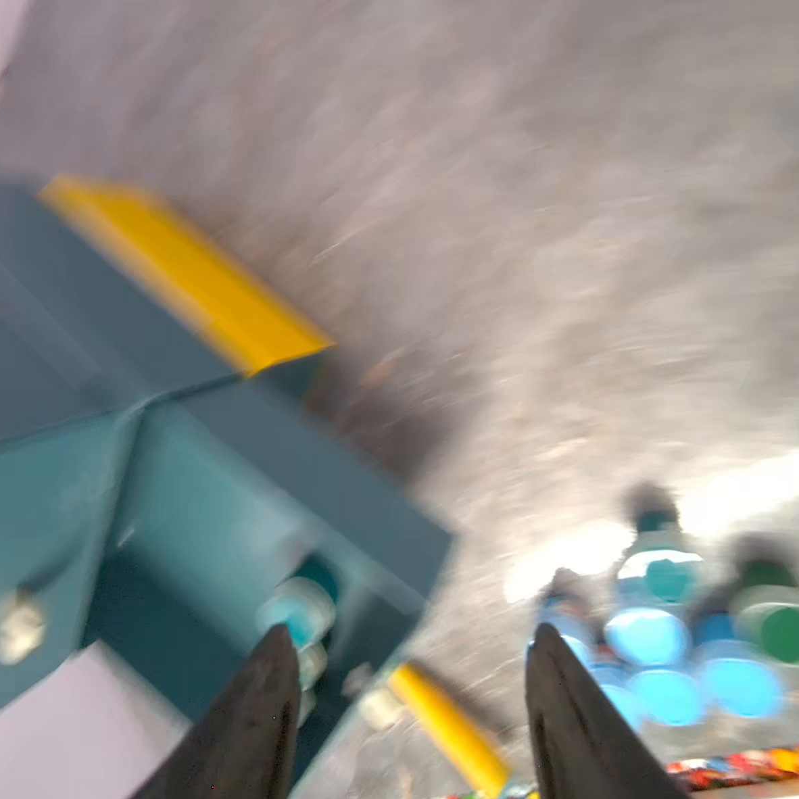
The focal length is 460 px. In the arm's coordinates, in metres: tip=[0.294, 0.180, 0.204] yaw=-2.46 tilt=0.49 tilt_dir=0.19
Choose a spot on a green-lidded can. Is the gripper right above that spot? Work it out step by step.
Green-lidded can: pixel (776, 610)
Where the gripper would land: (551, 414)
Offset right in the picture ≈ 0.111 m
Offset up in the picture ≈ -0.065 m
Picture right, in the arm's axes = (cos(yaw), sin(yaw)) = (cos(-2.46), sin(-2.46)) = (-0.777, -0.630)
Picture up, in the arm's axes = (-sin(yaw), cos(yaw)) = (0.630, -0.777)
Move = offset right * picture right + offset up * picture up = 0.111 * (-0.777, -0.630) + (-0.065) * (0.630, -0.777) = (-0.127, -0.019) m
Target = tip + move = (0.294, 0.180) + (-0.127, -0.019) = (0.167, 0.161) m
Length of the move = sqrt((-0.127)^2 + (-0.019)^2) = 0.128 m
Lined up (within 0.02 m)? 0.128 >= 0.02, so no
